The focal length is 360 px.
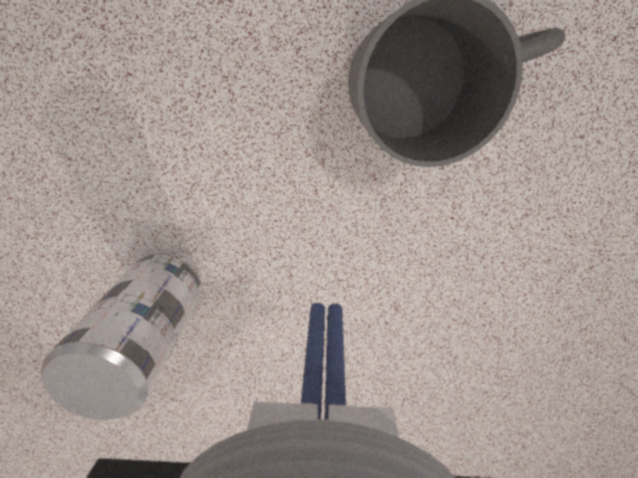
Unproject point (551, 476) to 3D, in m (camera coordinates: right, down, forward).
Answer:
(0.293, 0.299, 0.453)

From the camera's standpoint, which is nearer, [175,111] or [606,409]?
[175,111]

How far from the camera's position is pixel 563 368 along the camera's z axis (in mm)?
375

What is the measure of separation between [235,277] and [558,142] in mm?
289

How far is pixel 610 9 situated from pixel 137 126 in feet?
1.12

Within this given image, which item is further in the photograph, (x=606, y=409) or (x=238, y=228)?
(x=606, y=409)

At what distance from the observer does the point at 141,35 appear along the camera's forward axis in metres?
0.25

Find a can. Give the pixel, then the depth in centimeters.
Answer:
(123, 341), 22.5 centimeters

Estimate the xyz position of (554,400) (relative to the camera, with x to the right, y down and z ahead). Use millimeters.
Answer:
(259, 178, 395)

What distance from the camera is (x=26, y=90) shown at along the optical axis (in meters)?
0.26

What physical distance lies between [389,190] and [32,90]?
10.98 inches

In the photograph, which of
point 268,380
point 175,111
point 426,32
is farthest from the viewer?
point 268,380

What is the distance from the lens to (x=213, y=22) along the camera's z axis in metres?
0.24

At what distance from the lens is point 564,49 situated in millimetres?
249

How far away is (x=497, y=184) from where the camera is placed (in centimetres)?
29.1

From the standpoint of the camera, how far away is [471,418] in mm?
409

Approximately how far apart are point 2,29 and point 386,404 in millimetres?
467

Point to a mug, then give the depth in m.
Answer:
[442,78], 0.254 m

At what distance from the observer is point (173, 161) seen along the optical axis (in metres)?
0.29
